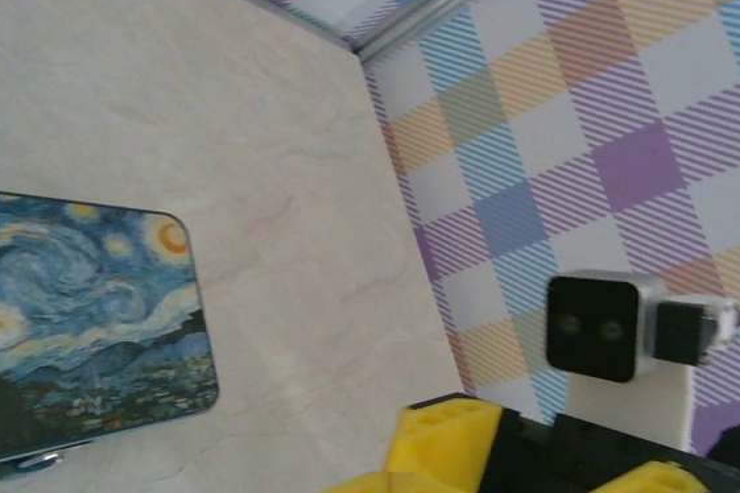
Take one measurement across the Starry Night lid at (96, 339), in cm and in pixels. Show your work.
Physical span ≈ 12.7 cm
Opposite edges: (96, 206), (96, 436)
Span in pixels = 436 - 206 = 230 px
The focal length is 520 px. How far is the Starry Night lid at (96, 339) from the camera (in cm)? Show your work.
Depth = focal length × physical span / span in pixels = 520 × 12.7 / 230 = 28.7 cm
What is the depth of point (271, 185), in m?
0.533
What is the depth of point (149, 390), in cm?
28.5
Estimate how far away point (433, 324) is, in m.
0.720
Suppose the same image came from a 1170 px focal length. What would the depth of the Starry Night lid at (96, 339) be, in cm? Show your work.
Depth = focal length × physical span / span in pixels = 1170 × 12.7 / 230 = 64.6 cm
